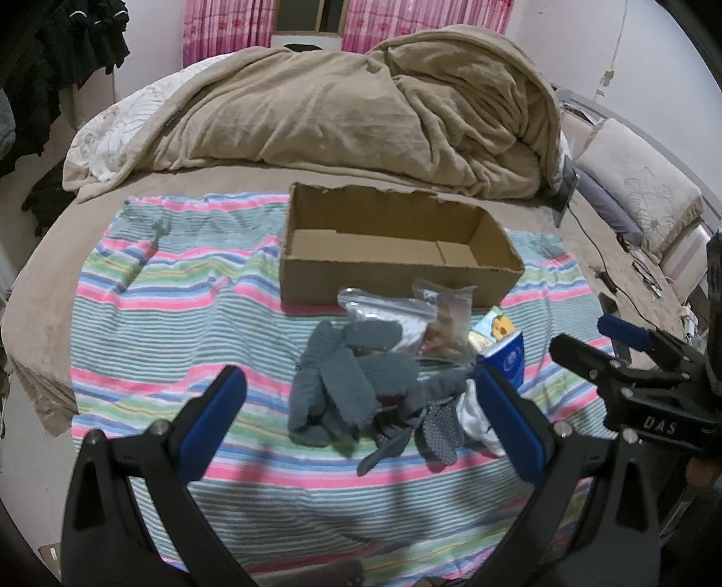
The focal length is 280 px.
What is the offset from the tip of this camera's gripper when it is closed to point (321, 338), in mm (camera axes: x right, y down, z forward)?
(-28, 1, 79)

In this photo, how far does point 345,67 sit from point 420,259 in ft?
1.894

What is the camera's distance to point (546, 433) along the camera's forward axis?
0.207 feet

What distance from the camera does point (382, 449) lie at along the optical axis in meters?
0.207

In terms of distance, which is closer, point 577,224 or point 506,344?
point 506,344

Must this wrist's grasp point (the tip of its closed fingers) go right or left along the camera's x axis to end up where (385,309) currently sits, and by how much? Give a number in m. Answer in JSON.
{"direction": "right", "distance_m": 0.023}

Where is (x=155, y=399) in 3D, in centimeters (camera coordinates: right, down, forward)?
(-18.1, 9.6, 18.3)

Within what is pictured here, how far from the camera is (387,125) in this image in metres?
0.457

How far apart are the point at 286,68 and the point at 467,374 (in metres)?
0.720

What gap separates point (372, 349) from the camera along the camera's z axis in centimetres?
19.4

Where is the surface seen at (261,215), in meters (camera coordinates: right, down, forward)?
(-0.130, -0.102, 0.344)

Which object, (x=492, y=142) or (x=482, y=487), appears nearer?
(x=482, y=487)

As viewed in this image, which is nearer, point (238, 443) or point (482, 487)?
point (238, 443)

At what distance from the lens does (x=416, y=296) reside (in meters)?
0.254

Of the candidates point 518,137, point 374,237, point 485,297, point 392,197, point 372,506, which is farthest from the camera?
point 518,137

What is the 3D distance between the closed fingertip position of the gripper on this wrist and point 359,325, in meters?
0.073

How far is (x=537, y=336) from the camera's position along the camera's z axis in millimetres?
295

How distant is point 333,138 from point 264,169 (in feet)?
0.478

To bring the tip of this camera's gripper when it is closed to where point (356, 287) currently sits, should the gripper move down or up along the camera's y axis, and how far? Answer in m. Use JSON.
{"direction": "up", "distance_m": 0.039}

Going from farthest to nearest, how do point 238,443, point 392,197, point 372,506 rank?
1. point 392,197
2. point 372,506
3. point 238,443

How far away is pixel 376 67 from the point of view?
53.0 centimetres

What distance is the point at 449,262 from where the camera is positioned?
35.0 cm

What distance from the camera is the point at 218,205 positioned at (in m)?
0.340

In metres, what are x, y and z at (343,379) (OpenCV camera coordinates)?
(-0.010, 0.059, 0.180)

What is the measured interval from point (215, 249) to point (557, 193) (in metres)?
0.900

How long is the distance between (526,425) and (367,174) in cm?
52.2

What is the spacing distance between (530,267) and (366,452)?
36.3 cm
